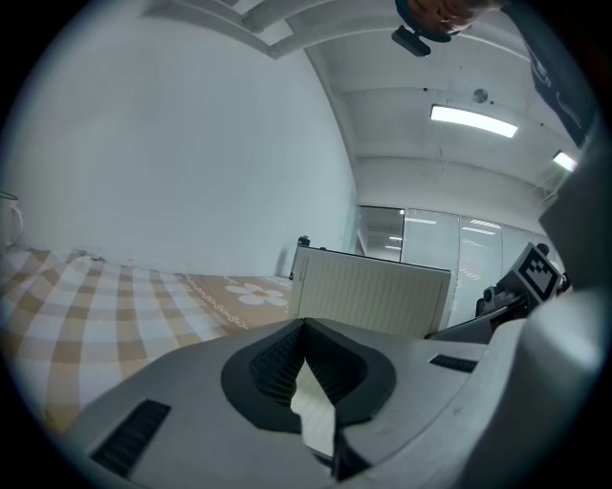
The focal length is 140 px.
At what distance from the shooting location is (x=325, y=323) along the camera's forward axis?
0.093 metres

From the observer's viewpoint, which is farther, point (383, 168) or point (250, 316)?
point (383, 168)

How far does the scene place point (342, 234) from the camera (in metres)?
2.099

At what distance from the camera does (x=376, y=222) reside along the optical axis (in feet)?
10.964

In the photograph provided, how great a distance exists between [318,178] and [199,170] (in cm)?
91.9

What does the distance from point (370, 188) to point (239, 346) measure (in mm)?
3267

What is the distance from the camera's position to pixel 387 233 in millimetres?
3410

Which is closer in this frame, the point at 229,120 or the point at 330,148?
the point at 229,120

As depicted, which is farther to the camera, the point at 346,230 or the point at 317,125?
the point at 346,230

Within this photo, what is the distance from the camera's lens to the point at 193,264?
388 mm

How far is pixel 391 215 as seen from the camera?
288.2 cm

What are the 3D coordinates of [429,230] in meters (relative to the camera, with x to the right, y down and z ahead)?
(2.415, -0.256, 2.288)

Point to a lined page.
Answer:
[315, 410]

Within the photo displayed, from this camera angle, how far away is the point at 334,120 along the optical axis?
48.75 inches

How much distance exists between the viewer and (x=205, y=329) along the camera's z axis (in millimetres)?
168

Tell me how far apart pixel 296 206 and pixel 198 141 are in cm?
62.3

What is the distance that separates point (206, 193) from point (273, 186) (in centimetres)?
34.3

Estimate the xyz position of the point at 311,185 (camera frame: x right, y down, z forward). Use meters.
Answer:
(0.043, -0.426, 1.012)
